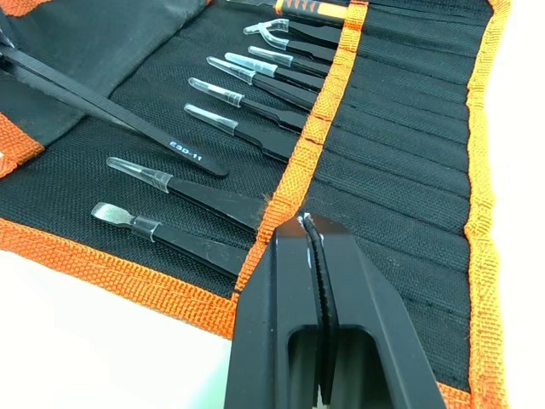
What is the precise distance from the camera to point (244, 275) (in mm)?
95

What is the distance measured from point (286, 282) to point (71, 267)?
72 mm

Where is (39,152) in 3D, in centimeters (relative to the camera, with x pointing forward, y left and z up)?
(11.9, 8.2, 1.7)

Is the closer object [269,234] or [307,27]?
[269,234]

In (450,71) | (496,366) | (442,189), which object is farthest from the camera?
(450,71)

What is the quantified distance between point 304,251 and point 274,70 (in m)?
0.108

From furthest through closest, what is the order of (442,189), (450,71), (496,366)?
(450,71) → (442,189) → (496,366)

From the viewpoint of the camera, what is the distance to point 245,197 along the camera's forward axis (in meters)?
0.113

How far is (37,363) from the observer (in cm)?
8.8

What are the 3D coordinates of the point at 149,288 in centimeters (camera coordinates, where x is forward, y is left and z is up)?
(9.7, 3.5, -2.5)

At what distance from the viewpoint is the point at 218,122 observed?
0.437ft

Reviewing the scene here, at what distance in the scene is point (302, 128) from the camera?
132 mm

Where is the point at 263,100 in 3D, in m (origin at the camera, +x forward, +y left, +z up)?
(0.144, 0.004, 0.043)

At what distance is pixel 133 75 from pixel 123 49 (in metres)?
0.015

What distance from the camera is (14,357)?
88 millimetres

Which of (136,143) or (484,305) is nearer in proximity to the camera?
(484,305)

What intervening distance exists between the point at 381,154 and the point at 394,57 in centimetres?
6.9

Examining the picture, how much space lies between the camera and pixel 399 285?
0.096 meters

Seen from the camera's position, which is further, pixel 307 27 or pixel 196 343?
pixel 307 27

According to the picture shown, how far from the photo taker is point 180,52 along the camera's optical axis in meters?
0.159

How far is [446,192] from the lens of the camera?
0.375ft

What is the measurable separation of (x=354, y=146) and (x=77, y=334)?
10.8 centimetres

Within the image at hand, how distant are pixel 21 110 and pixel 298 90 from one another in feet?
0.351
